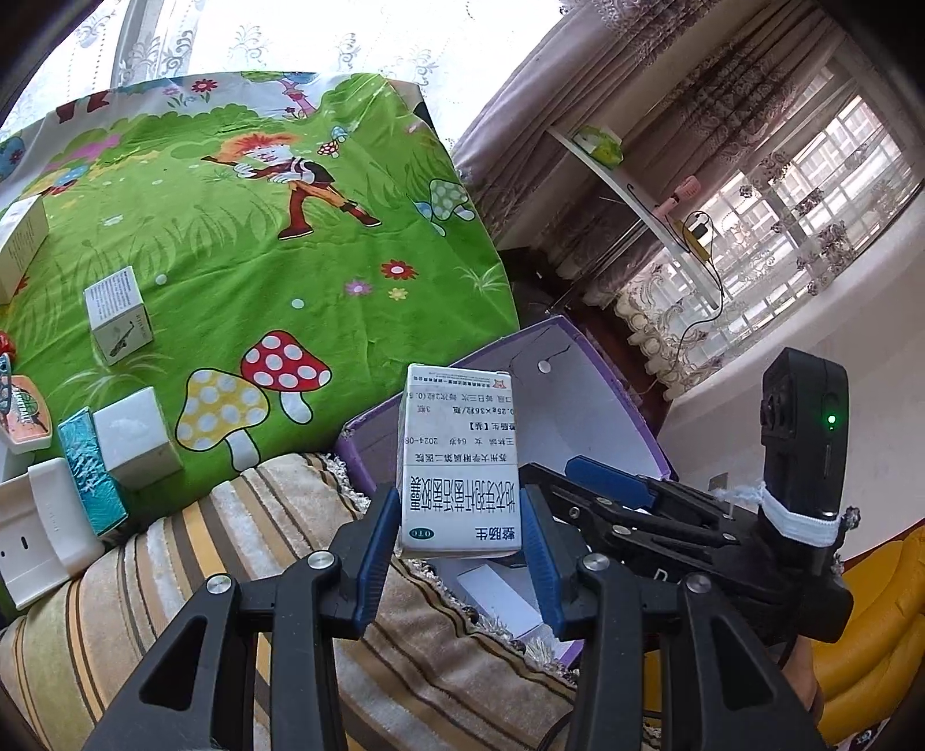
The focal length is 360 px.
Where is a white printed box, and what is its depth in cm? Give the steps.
Location: (457, 480)
Opposite edges: (397, 462), (516, 458)
Apparent span = sqrt((516 - 397)^2 + (462 - 458)^2) = 119 px
True span: about 4.1 cm
Distance = focal length * true span / apparent span = 360 * 4.1 / 119 = 12.4 cm
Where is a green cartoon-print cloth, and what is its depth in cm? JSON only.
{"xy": [300, 233], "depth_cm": 28.5}
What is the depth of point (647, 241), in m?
1.30
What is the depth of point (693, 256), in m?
0.93
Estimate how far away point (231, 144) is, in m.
0.30
